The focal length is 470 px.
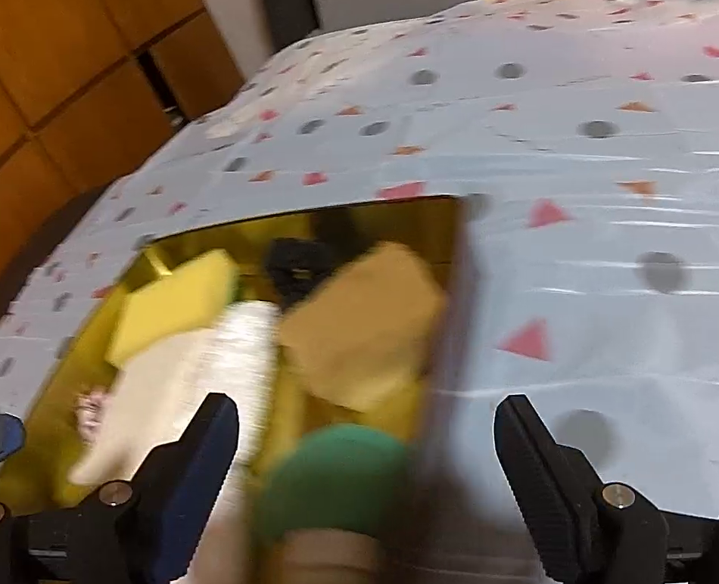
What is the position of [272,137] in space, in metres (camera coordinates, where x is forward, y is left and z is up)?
(0.547, 0.107, 0.190)

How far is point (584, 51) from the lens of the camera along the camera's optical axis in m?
0.457

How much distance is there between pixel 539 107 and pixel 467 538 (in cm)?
37.5

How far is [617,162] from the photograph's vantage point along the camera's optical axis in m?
0.297

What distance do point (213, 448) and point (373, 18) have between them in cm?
102.7

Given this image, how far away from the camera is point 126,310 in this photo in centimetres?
33.6

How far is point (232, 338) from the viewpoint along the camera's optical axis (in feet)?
0.821

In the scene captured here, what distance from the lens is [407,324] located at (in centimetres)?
20.8

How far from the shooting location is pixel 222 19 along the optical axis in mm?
1310

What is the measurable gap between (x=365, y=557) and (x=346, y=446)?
53 mm

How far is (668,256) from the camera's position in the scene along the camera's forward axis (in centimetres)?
22.7

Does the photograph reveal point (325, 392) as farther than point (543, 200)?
No

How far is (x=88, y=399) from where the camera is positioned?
304 millimetres

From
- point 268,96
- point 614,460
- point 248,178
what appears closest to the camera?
point 614,460

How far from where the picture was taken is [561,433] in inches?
7.29

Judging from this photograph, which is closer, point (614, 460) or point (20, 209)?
point (614, 460)

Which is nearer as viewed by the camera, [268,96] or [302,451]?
[302,451]

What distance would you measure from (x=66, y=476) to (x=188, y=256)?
20.3 centimetres

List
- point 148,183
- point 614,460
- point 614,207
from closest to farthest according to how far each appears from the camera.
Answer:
1. point 614,460
2. point 614,207
3. point 148,183

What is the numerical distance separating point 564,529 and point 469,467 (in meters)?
0.127

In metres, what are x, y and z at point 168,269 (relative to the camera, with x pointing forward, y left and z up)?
(0.381, 0.166, 0.018)

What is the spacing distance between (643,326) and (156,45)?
4.450 ft

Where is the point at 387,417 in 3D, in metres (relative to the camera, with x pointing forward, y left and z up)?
(0.227, -0.014, -0.063)
